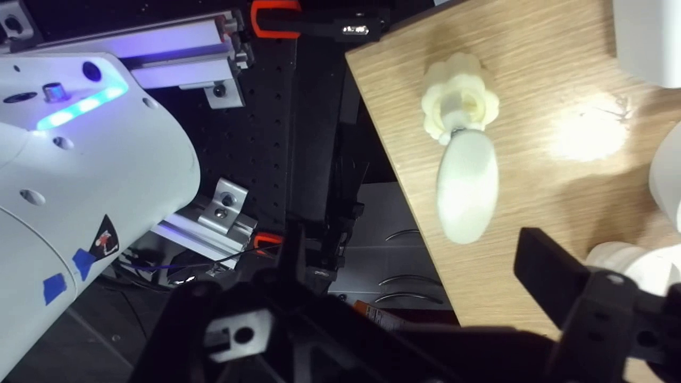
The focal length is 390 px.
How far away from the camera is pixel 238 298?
4.45 inches

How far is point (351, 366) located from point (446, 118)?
0.637 ft

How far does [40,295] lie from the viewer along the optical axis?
234 mm

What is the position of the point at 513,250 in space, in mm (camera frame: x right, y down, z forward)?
(175, 57, 394)

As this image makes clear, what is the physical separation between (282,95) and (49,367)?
11.748 ft

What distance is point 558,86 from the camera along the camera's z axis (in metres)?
0.30

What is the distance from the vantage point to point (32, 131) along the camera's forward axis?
26.0 centimetres

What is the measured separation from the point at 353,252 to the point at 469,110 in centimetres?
80.7

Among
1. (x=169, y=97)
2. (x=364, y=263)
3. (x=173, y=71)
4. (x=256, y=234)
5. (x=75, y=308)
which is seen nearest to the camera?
(x=173, y=71)

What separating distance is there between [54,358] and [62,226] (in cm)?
338.0

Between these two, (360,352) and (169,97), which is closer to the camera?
(360,352)

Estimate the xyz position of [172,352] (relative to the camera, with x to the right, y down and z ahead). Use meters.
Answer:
(-0.036, 0.035, 0.085)

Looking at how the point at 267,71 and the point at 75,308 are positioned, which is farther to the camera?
the point at 75,308

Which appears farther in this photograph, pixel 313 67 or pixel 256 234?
pixel 256 234

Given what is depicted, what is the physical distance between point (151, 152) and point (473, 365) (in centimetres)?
29.9

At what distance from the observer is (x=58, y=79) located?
322 millimetres

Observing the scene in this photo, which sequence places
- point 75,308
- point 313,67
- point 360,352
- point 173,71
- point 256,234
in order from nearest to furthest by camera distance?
point 360,352, point 173,71, point 313,67, point 256,234, point 75,308

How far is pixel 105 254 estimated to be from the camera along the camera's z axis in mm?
282

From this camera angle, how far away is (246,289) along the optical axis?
0.12 metres

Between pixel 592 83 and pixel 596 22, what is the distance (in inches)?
1.73

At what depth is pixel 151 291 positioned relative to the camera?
0.58 metres

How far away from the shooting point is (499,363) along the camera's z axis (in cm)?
8.5

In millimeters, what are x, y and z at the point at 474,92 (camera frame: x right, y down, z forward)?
(88, -66, 256)
